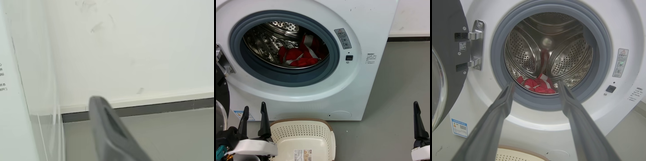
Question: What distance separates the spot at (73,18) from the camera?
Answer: 89.6cm

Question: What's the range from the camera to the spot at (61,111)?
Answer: 103.7cm

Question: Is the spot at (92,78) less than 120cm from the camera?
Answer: yes

